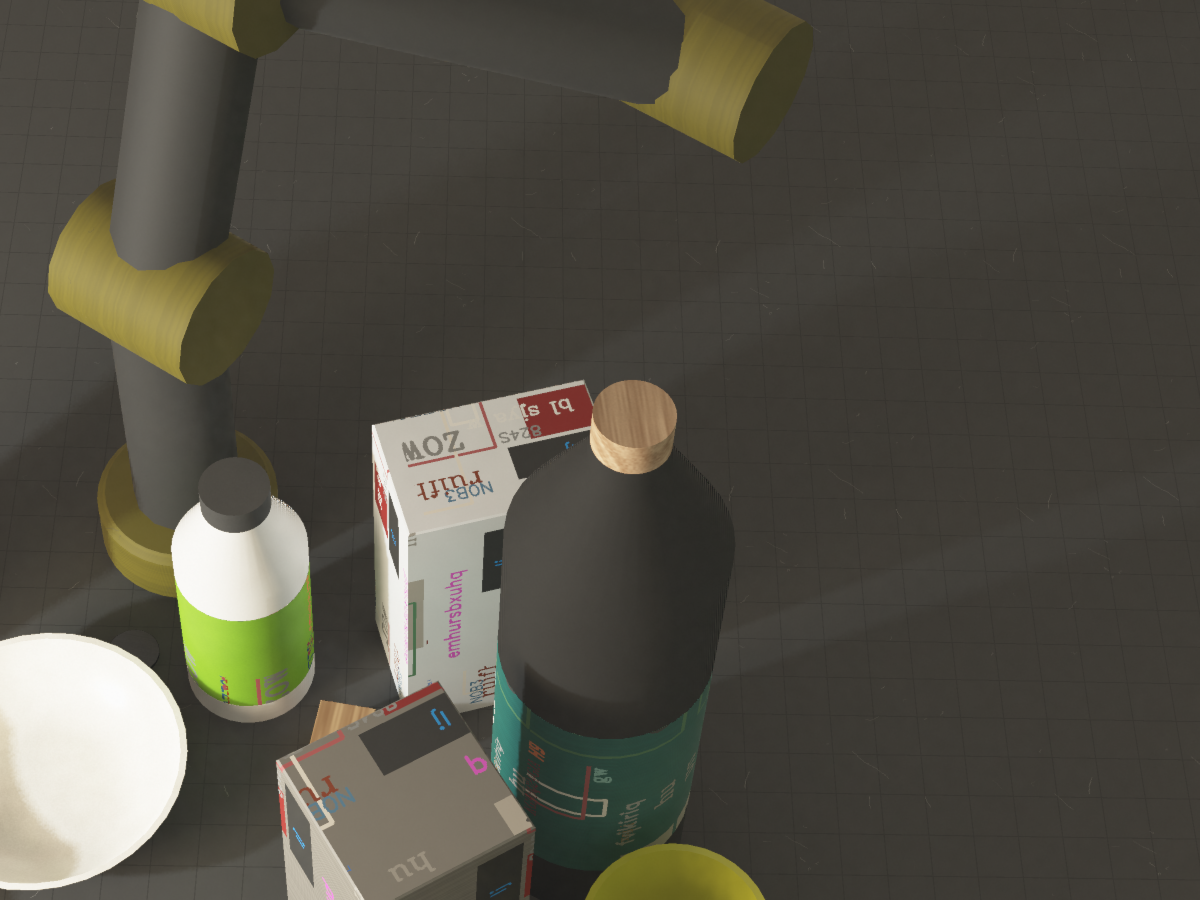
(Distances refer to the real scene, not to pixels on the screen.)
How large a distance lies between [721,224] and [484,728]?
0.334m

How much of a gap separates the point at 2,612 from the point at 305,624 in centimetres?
16.1

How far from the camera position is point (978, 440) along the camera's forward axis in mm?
1296

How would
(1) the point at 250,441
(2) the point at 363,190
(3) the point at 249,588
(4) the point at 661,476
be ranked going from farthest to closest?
(2) the point at 363,190
(1) the point at 250,441
(3) the point at 249,588
(4) the point at 661,476

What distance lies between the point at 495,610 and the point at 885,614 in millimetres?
215

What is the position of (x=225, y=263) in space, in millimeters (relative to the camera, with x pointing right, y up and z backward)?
(-154, 77, -1050)

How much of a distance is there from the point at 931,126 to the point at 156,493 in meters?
0.502

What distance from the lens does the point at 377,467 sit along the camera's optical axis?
109.5cm

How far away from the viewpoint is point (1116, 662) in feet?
4.014

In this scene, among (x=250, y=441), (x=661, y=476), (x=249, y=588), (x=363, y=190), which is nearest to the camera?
(x=661, y=476)

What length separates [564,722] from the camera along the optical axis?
39.42 inches

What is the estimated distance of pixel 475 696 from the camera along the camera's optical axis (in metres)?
1.176

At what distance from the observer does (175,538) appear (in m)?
1.105

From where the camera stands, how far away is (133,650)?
119.2 centimetres

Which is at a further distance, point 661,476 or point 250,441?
point 250,441

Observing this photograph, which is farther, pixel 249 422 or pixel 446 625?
pixel 249 422

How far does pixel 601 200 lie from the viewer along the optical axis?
4.508ft

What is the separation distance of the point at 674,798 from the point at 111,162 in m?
0.511

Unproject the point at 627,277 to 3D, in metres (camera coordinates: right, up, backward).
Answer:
(0.014, 0.091, -1.344)

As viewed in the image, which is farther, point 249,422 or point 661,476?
point 249,422

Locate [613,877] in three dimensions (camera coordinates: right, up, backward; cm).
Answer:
(0.6, -17.6, -105.1)

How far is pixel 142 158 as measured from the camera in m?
1.020

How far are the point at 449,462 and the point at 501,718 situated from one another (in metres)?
0.110
